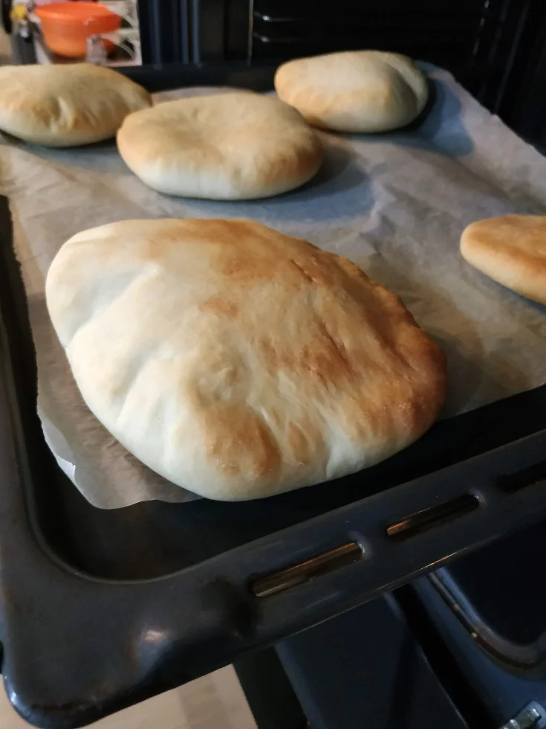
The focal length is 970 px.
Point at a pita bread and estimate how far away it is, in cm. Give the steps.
Pixel: (239, 353)
Endpoints: (46, 294), (435, 416)
Span in pixels = √((435 - 46)² + (416 - 294)²) = 408 px
Actual span ≈ 15.5 cm
Distance = focal length · actual span / span in pixels = 970 · 15.5 / 408 = 36.9 cm
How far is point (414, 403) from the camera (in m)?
0.374
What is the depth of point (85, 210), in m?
0.475
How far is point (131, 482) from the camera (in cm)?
35.4
